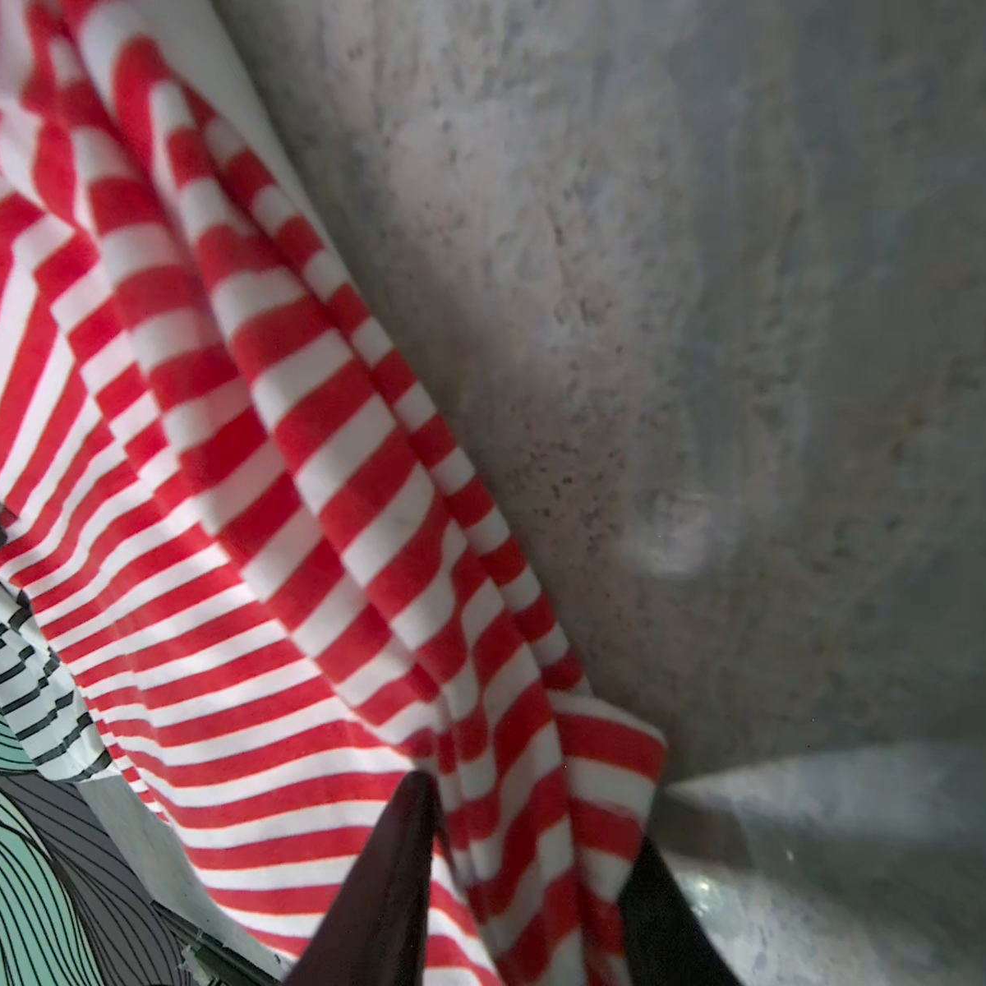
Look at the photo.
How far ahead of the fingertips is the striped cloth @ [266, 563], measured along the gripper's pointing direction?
About 1.2 cm along the axis.
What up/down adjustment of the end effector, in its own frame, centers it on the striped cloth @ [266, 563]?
Shift 3.8 cm up.
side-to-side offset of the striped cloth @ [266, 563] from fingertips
That's 3.7 cm left.
